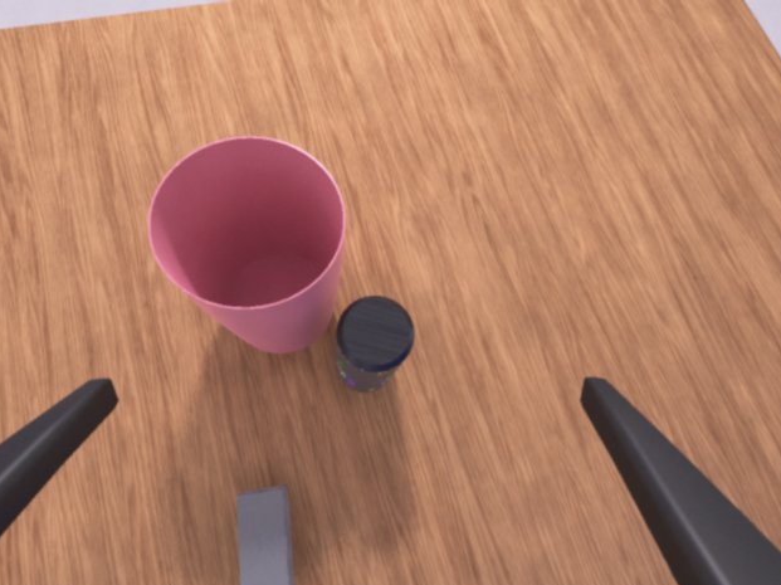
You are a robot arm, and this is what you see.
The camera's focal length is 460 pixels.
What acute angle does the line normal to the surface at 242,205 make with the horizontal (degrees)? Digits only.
3

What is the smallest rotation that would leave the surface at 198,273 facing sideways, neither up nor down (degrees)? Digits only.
3

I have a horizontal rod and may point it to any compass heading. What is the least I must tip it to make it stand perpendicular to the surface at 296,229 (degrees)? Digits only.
3

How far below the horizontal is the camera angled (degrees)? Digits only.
71

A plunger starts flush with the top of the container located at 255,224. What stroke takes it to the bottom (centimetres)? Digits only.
17

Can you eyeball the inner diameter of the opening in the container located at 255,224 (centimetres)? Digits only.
11

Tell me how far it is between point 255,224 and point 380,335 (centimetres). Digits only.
16

